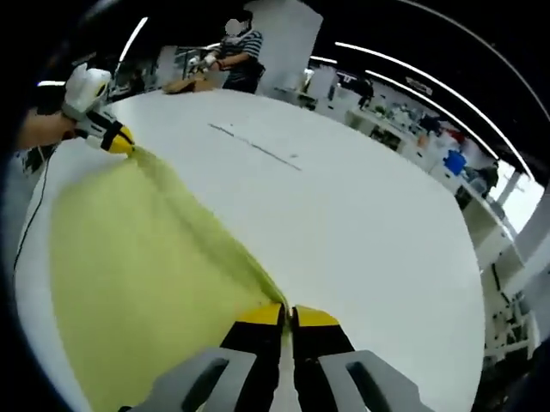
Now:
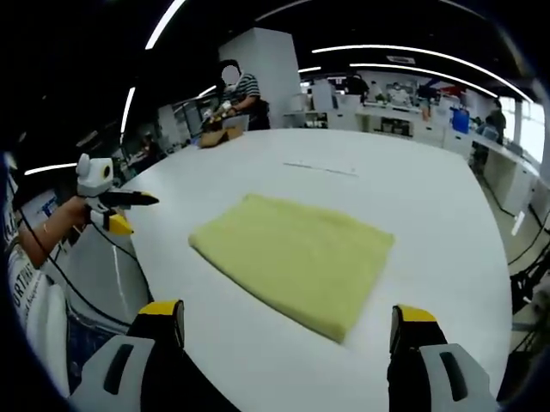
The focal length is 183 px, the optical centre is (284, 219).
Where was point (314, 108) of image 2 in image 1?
[306, 91]
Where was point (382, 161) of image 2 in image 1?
[351, 162]
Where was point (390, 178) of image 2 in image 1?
[351, 189]
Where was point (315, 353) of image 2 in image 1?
out of view
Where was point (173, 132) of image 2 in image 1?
[165, 75]
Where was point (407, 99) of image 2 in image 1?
[406, 124]
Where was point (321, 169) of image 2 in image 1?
[249, 143]
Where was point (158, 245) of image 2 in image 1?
out of view
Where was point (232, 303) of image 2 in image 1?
out of view
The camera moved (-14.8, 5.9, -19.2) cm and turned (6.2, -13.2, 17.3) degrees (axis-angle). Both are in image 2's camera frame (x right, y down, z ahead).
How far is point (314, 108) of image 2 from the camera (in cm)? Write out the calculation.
In image 1: (306, 91)
Lens distortion: too large to triangulate
Depth ≈ 226.7 cm
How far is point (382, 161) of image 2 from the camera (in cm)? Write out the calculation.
In image 1: (351, 162)
Lens distortion: too large to triangulate
Depth ≈ 55.8 cm
